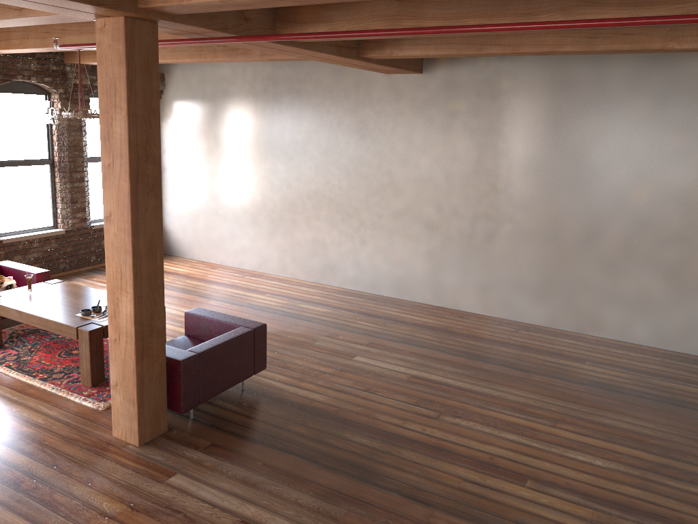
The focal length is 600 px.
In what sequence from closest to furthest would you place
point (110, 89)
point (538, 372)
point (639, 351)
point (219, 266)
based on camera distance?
point (110, 89) < point (538, 372) < point (639, 351) < point (219, 266)

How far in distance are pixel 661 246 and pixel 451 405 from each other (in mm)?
3271

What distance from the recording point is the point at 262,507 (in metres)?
3.88

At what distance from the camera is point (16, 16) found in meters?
4.51

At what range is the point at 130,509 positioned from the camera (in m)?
3.82

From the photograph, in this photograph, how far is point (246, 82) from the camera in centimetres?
933

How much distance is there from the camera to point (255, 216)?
31.6ft

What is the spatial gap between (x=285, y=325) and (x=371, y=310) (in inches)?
50.9

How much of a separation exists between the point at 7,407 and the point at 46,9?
10.7ft

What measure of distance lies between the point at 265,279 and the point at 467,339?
356 cm

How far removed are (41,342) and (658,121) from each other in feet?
23.3

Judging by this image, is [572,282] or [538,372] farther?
[572,282]

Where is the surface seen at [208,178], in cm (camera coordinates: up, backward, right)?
(92, -1001, -233)

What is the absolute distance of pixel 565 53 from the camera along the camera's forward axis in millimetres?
5526

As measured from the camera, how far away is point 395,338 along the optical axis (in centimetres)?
699

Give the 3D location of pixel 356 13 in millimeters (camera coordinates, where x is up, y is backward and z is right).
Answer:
(1720, -4723, 56)

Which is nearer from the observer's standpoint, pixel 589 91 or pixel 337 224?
pixel 589 91

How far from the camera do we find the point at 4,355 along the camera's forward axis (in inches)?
239

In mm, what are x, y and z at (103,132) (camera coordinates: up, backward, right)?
(711, -4209, -1708)

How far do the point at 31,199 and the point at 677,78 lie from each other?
28.1ft

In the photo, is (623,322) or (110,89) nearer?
(110,89)

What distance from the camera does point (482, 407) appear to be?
5350mm

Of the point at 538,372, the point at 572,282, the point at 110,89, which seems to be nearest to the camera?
the point at 110,89
